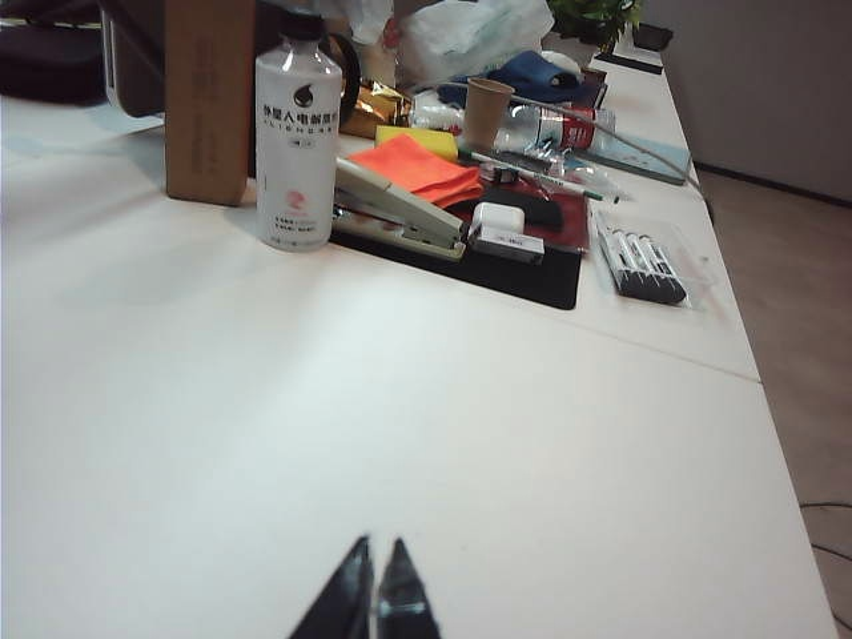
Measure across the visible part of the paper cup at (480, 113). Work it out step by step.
Actual span: about 5.9 cm
Edges: (464, 111), (503, 116)
Span in the image = sqrt((503 - 464)^2 + (116 - 111)^2) = 39 px
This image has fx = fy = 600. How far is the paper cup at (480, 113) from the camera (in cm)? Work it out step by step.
Depth = focal length * actual span / span in the image = 600 * 5.9 / 39 = 90.8 cm
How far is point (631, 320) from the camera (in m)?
0.549
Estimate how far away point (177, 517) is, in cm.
28.3
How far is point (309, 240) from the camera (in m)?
0.533
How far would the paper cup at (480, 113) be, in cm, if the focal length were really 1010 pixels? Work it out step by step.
Depth = focal length * actual span / span in the image = 1010 * 5.9 / 39 = 152.8 cm
